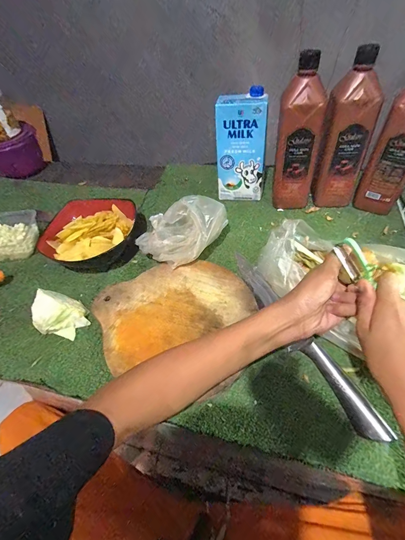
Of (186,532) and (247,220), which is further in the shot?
(247,220)

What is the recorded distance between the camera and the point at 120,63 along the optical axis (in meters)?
1.073

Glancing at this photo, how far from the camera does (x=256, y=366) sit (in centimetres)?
39.5

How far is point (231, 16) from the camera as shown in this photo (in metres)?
0.942

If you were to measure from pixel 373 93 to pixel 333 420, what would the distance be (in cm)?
47.7

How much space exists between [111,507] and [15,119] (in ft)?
2.811

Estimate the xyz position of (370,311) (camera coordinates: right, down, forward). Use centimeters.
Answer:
(19.0, 4.7, 31.5)

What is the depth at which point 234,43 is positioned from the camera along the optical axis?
0.988m

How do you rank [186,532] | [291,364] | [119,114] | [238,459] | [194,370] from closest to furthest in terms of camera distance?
[194,370] → [291,364] → [186,532] → [238,459] → [119,114]

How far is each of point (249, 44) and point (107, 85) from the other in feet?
1.848

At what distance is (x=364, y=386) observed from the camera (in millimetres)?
365

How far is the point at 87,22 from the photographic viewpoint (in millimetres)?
901

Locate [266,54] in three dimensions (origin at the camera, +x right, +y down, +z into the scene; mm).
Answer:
(226, -756, 981)

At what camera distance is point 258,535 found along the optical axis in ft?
1.405

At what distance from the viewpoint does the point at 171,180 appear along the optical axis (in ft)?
2.244

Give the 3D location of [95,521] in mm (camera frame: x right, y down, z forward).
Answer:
(-162, 379, 420)

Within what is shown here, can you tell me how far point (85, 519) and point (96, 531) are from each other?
24mm

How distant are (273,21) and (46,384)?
3.941ft

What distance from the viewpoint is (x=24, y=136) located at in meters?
0.724

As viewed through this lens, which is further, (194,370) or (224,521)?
(224,521)

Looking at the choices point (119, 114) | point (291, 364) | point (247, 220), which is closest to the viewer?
point (291, 364)

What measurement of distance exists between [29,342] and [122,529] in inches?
12.70

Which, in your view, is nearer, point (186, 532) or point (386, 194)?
point (186, 532)
